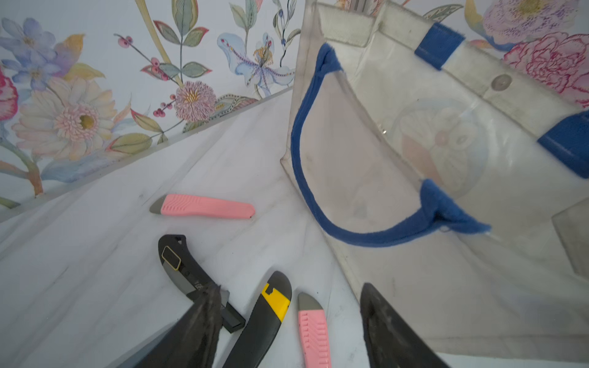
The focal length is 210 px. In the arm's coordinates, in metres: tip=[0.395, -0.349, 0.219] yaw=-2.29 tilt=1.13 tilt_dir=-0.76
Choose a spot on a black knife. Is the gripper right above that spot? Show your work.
Black knife: pixel (184, 270)
Where the gripper would land: (278, 329)
Offset right in the picture ~ -0.124 m
Offset up in the picture ~ 0.058 m
Picture right, in the arm's axes = (cos(yaw), sin(yaw)) = (cos(-2.29), sin(-2.29)) = (-0.659, -0.752)
Picture up, in the arm's axes = (-sin(yaw), cos(yaw)) = (0.752, -0.659)
Move = offset right * picture right + offset up * picture up = -0.124 * (-0.659, -0.752) + 0.058 * (0.752, -0.659) = (0.125, 0.055) m
Goal = tip + move = (0.395, -0.349) + (0.125, 0.055) = (0.520, -0.294) m
Length of the move = sqrt(0.125**2 + 0.055**2) = 0.137 m
Lined up (within 0.02 m)? 0.137 >= 0.02, so no
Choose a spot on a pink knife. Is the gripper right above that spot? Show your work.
Pink knife: pixel (312, 331)
Where the gripper would land: (278, 329)
Offset right in the picture ~ 0.042 m
Offset up in the picture ~ -0.003 m
Picture right, in the arm's axes = (cos(yaw), sin(yaw)) = (cos(-2.29), sin(-2.29)) = (-0.659, -0.752)
Picture up, in the arm's axes = (-sin(yaw), cos(yaw)) = (0.752, -0.659)
Move = offset right * picture right + offset up * picture up = 0.042 * (-0.659, -0.752) + (-0.003) * (0.752, -0.659) = (-0.030, -0.030) m
Goal = tip + move = (0.395, -0.349) + (-0.030, -0.030) = (0.365, -0.379) m
Length of the move = sqrt((-0.030)**2 + (-0.030)**2) = 0.042 m
Lined up (within 0.02 m)? 0.042 >= 0.02, so no
